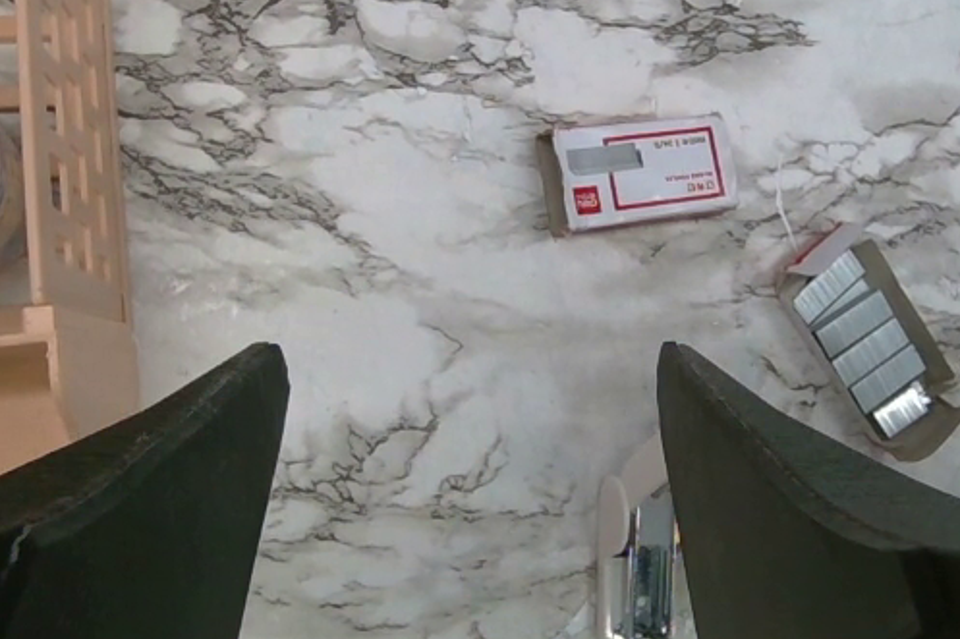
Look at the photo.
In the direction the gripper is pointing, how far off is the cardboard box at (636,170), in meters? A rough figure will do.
0.14 meters
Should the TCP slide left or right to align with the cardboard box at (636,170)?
right
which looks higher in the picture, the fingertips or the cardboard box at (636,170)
the cardboard box at (636,170)
